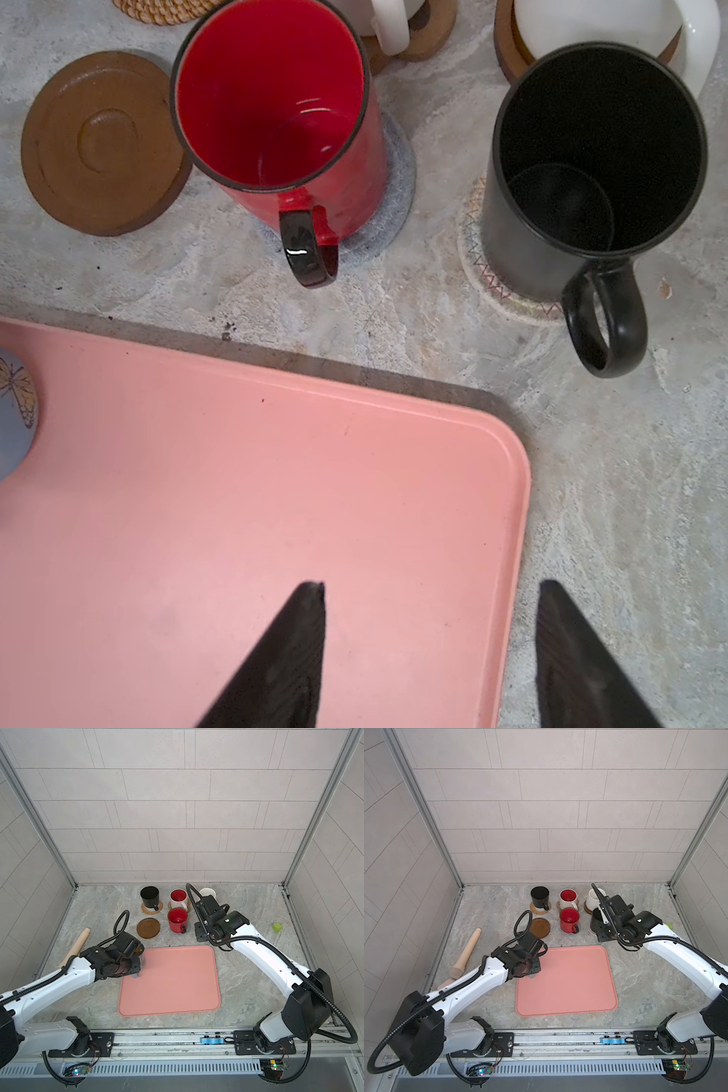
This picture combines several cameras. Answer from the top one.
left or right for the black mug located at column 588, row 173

Right.

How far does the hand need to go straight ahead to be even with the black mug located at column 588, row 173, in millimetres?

That'd be 219 mm.

